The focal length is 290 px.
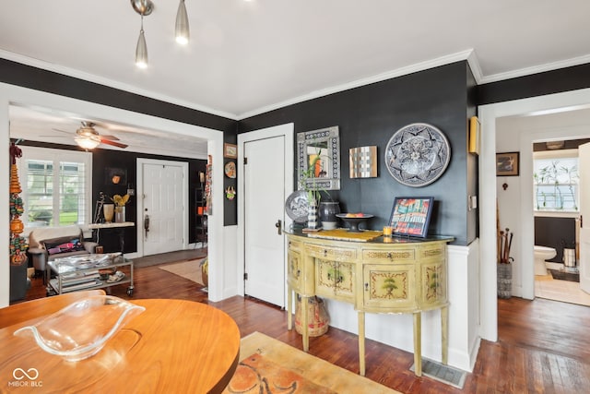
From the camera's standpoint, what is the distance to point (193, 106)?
335 cm

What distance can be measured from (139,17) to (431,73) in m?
2.14

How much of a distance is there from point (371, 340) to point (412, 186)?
1.44 meters

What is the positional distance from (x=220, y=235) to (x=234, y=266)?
480 millimetres

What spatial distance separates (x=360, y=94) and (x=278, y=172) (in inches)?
49.4

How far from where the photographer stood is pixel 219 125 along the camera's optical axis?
366 cm

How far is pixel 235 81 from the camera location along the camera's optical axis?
2.71m

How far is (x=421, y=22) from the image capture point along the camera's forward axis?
1798 mm

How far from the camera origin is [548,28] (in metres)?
1.85

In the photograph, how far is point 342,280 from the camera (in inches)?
87.2

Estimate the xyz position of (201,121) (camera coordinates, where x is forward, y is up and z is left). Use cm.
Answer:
(346, 91, 113)

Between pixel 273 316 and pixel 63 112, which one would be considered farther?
pixel 273 316

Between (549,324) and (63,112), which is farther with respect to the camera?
(549,324)

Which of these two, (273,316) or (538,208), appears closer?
(273,316)

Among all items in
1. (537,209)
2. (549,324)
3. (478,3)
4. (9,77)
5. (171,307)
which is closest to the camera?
(171,307)

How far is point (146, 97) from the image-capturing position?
294 cm

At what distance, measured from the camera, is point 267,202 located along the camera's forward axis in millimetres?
3512

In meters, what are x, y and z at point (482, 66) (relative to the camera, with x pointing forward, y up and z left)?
(2.38, 1.08, -1.56)

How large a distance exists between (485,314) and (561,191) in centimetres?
395

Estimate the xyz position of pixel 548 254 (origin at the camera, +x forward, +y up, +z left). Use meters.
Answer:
(4.40, -0.88, -3.89)

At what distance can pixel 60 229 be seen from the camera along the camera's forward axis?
4.89 meters

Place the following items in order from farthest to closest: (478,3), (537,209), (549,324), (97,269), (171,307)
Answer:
(537,209) → (97,269) → (549,324) → (478,3) → (171,307)

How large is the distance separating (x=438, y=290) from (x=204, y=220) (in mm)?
5721
